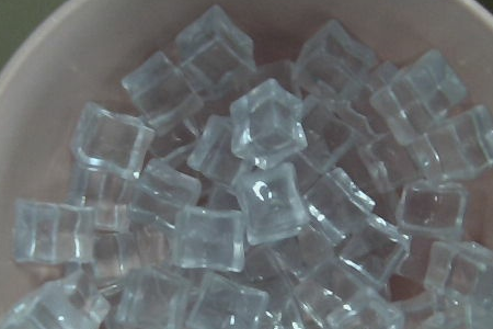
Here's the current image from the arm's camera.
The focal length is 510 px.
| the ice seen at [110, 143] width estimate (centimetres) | 2.7 |
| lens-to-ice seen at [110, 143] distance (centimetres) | 19.7 |
